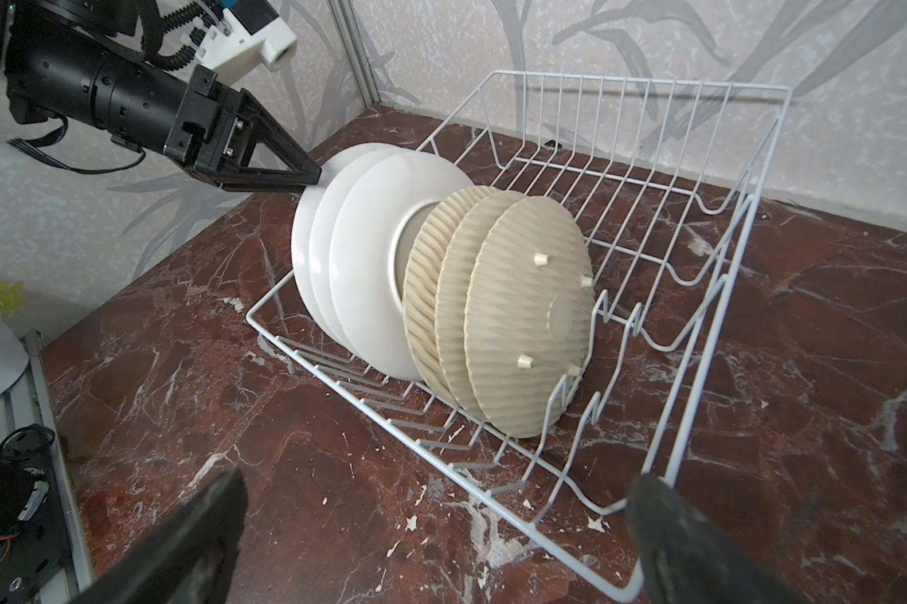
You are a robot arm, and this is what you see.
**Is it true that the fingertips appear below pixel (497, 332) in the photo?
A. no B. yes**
B. yes

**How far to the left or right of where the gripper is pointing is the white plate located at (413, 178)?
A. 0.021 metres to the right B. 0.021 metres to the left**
B. 0.021 metres to the left

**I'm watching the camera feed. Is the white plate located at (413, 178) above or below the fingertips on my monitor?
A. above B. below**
A. above

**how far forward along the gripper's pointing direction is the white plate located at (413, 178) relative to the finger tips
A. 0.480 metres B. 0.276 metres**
B. 0.276 metres

